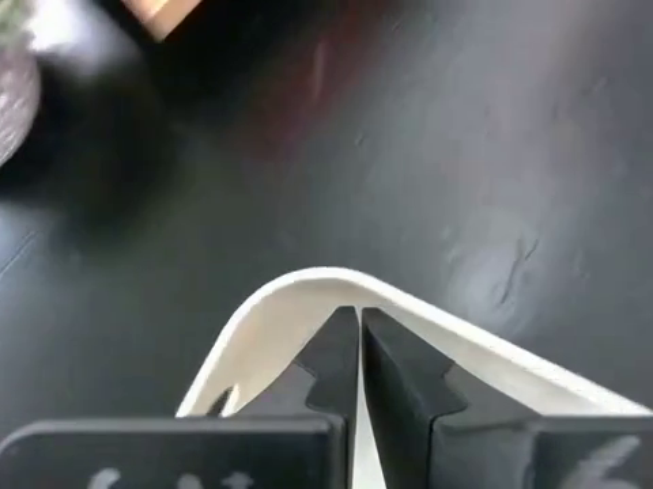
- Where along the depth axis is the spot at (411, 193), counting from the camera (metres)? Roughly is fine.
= 0.18
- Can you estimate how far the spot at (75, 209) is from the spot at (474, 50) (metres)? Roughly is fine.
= 0.18
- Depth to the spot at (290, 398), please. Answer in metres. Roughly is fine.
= 0.06
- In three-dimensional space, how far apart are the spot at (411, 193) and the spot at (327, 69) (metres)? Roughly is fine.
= 0.06
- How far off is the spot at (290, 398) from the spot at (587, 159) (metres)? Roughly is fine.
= 0.16
